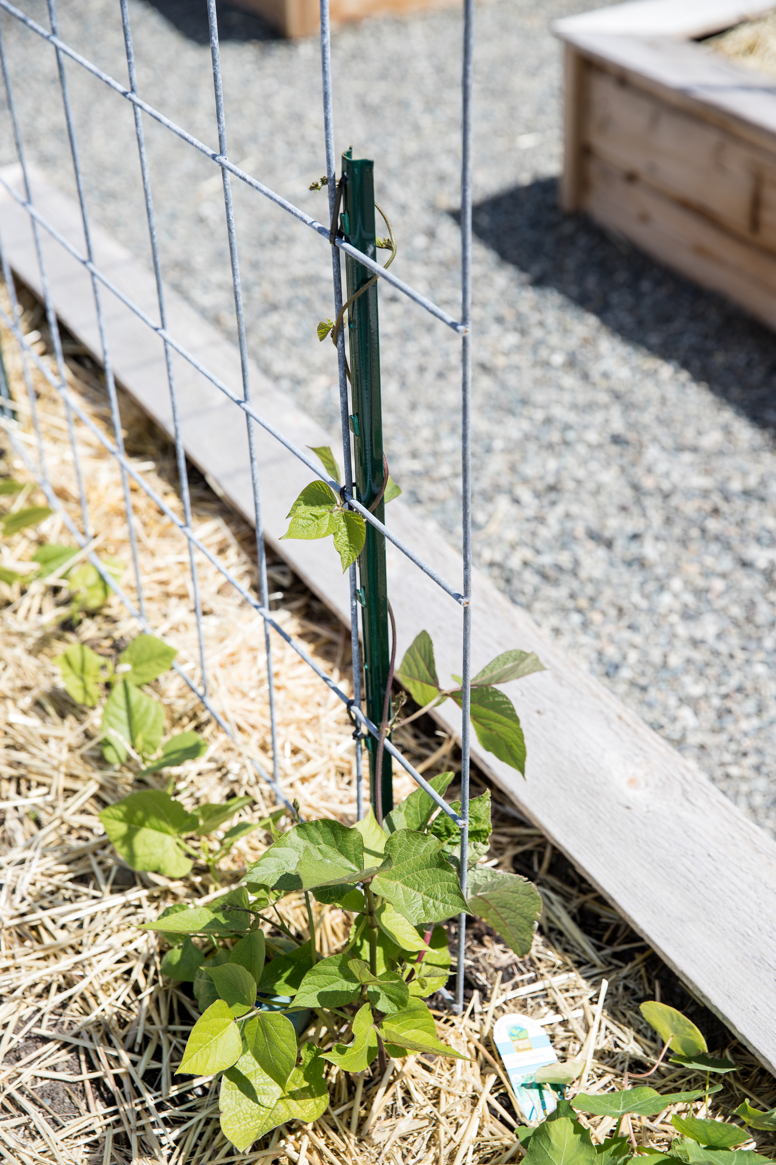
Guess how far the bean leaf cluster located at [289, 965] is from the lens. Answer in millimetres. 1045 mm
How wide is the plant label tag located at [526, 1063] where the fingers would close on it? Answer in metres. 0.033 m
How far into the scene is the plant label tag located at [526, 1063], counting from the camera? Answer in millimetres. 1050 mm
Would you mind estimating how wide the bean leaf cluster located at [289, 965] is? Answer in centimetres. 20.3 cm
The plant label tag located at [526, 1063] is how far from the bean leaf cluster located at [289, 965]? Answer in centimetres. 16.4 cm
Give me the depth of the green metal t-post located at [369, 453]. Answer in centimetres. 94.3 cm
